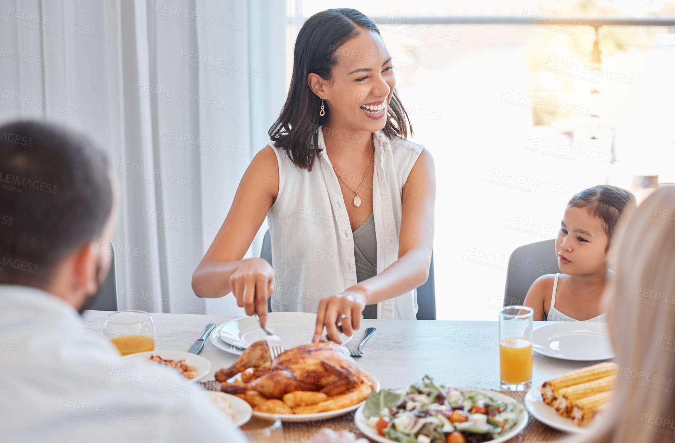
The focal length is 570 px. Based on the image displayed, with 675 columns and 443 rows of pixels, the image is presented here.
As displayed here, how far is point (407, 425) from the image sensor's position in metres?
0.89

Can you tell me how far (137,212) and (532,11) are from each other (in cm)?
225

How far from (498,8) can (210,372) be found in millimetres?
2461

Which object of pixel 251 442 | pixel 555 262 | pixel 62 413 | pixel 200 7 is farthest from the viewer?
pixel 200 7

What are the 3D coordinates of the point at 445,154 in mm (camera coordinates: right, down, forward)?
(567, -354, 3004)

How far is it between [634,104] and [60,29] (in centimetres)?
290

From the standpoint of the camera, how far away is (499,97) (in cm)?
293

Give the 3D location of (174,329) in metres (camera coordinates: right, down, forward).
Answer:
(-0.42, 0.28, 1.48)

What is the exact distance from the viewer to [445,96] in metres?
2.94

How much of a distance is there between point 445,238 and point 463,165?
0.40 metres

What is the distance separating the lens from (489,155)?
9.81ft

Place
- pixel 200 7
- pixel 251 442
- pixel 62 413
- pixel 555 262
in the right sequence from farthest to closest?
pixel 200 7 → pixel 555 262 → pixel 251 442 → pixel 62 413

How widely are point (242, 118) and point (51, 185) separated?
221cm

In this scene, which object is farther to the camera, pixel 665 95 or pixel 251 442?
pixel 665 95

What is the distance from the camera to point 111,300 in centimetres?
199

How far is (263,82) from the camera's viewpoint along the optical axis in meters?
2.83

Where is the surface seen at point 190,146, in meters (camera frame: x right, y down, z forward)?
(-0.74, -0.37, 2.84)

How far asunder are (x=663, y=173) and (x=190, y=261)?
2.50 m

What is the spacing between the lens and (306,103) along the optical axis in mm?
1983

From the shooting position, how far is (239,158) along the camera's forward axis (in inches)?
112

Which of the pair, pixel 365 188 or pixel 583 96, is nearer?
pixel 365 188

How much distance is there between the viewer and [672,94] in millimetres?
2908

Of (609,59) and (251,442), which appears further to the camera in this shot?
(609,59)
